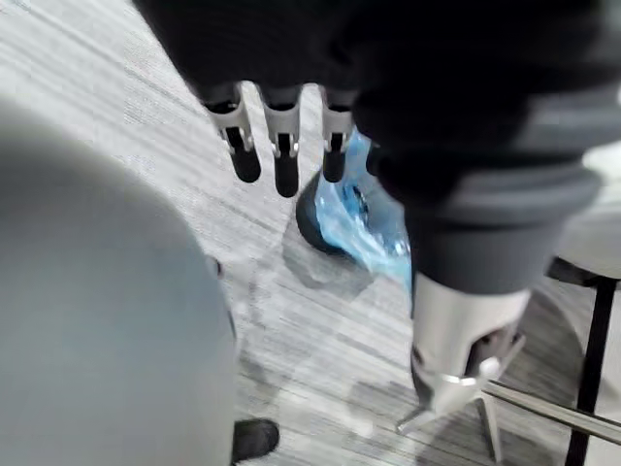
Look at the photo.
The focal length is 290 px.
What distance separates the spot at 476,316 from the spot at 76,106? (Unit: inches) Leave out the unit.
27.2

Please report the distance between the lens and the spot at 563,92. (Unit: inches) Leave out the unit.
1.7

Which one is more distant from the lens: the spot at 476,316 or the spot at 255,177?
spot at 255,177

Guess how far the spot at 24,450 is from the lens. (Unit: inches) Leave out the unit.
3.8

Range to the spot at 540,385? (Unit: inches) Leave out the unit.
34.0

How far do you reckon the spot at 255,177 is from the spot at 334,435? (Unit: inches) Leave out the unit.
24.7

does the camera sit more than 40 inches from the spot at 334,435
True or false?
false

